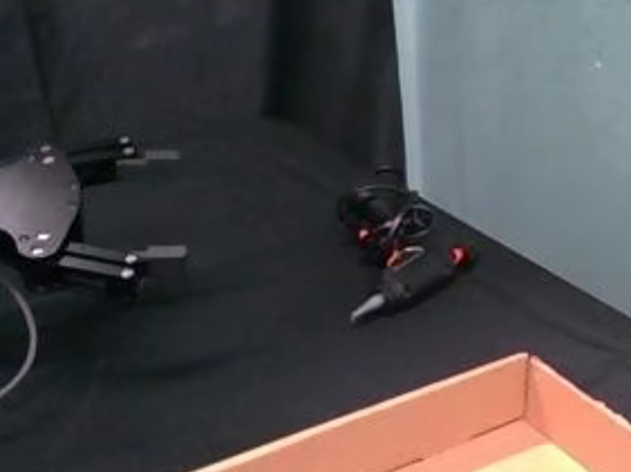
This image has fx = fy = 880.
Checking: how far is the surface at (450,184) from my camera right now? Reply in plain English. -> Looking through the camera, the surface at (450,184) is about 122.6 centimetres away.
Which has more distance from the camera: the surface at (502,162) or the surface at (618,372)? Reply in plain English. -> Between the surface at (618,372) and the surface at (502,162), the object deeper in the scene is the surface at (502,162).
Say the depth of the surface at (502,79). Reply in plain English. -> From the look of it, the surface at (502,79) is 106.7 centimetres from the camera.
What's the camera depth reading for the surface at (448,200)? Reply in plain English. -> The camera depth at the surface at (448,200) is 123.6 centimetres.
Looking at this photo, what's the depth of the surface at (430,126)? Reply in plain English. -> The surface at (430,126) lies at roughly 123.6 centimetres from the camera.
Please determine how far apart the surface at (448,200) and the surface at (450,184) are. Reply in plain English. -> In the real scene, the surface at (448,200) and the surface at (450,184) are separated by 2.4 centimetres, point to point.
